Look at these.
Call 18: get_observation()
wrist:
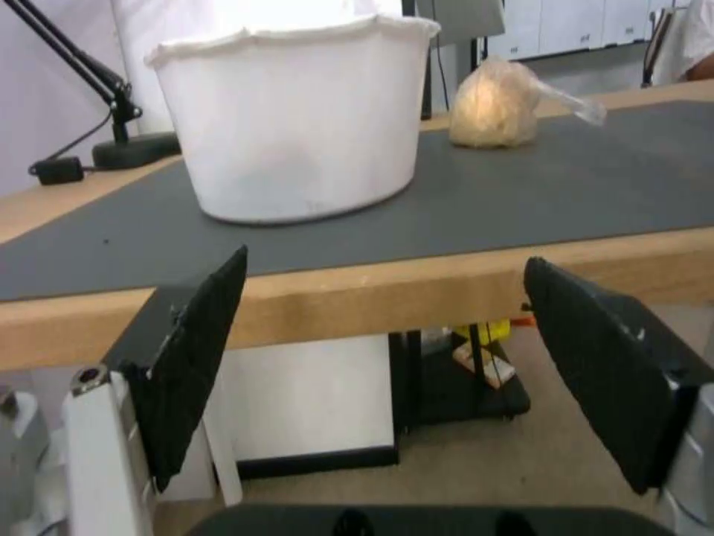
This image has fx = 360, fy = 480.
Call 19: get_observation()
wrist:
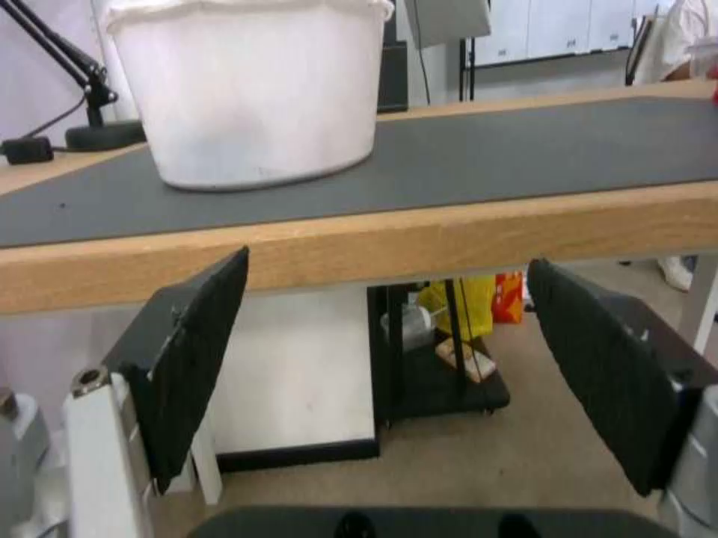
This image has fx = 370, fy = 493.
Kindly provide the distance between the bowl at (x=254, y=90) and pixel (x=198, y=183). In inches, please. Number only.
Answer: 2.7
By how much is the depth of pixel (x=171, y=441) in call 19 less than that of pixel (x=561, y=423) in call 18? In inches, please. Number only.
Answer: 41.9
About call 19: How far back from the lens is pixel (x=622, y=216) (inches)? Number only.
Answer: 7.6
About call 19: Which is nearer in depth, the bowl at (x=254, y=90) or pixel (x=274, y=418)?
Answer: bowl at (x=254, y=90)
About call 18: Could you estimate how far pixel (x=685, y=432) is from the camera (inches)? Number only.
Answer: 2.8
